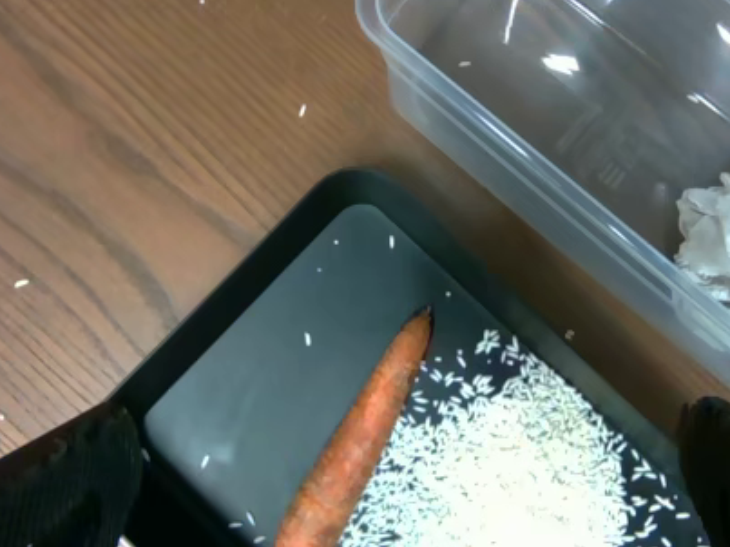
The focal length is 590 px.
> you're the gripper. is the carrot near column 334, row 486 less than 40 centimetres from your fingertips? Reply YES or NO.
YES
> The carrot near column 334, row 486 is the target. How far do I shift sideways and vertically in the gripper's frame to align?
3.1 centimetres left, then 14.9 centimetres down
